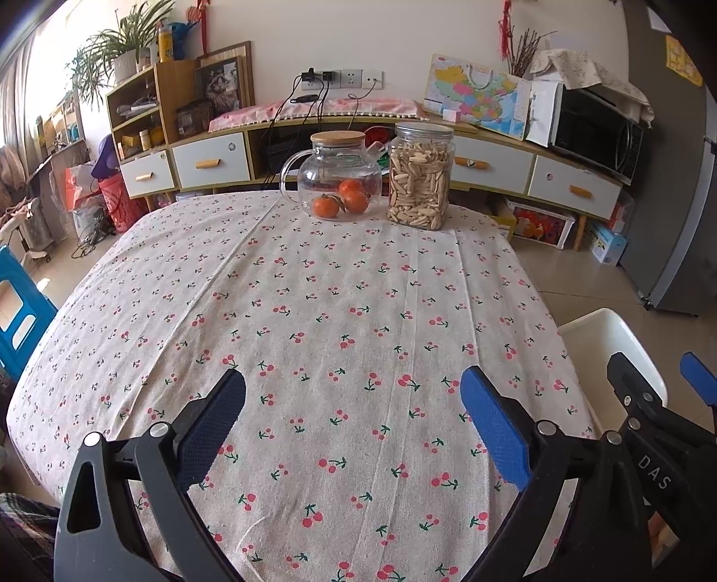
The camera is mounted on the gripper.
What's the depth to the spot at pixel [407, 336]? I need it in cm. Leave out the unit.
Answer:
25.5
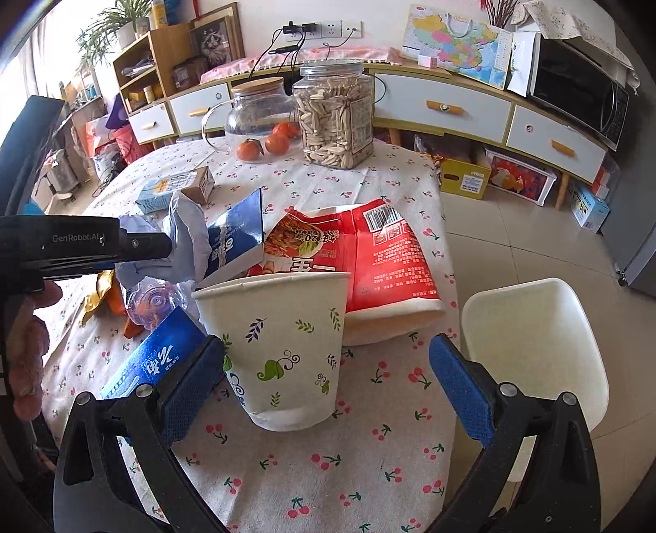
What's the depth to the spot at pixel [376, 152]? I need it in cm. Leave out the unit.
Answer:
36.3
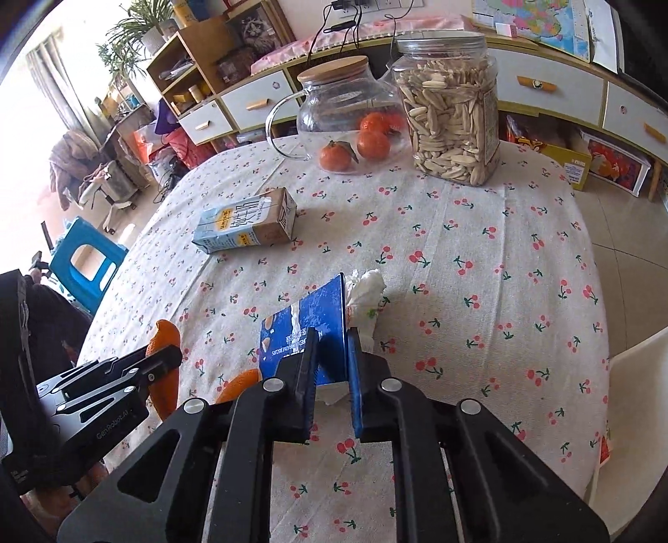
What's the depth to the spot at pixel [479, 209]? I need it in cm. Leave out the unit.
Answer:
20.7
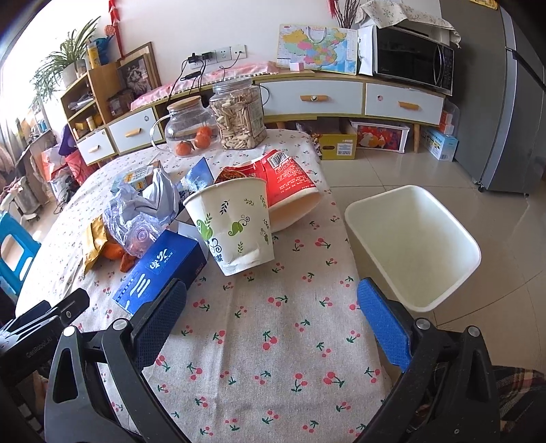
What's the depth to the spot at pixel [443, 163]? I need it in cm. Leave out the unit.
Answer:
89.8
